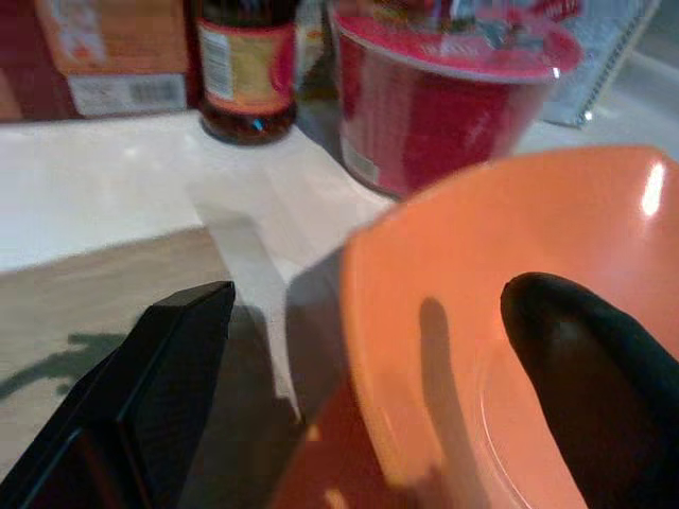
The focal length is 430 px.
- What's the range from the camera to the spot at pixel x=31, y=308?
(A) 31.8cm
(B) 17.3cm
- B
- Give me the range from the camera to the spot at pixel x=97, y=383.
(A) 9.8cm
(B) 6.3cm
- B
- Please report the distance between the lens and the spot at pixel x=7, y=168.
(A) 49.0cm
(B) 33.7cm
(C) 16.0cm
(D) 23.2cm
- D
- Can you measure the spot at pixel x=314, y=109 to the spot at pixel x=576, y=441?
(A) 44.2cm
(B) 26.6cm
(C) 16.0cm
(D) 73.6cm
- B
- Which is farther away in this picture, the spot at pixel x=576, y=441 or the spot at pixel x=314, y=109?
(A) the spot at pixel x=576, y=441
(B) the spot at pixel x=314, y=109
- B
